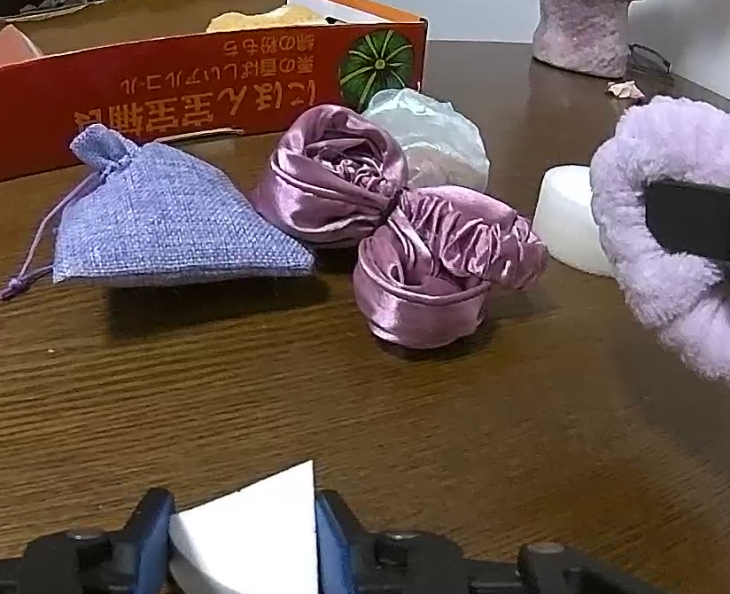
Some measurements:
i need the depth for the shiny mauve satin scrunchie at pixel 383,220

0.256 m.

i need the depth for the white round sponge at pixel 569,229

0.290 m.

i need the depth for the white wedge-shaped sponge at pixel 250,561

0.129 m.

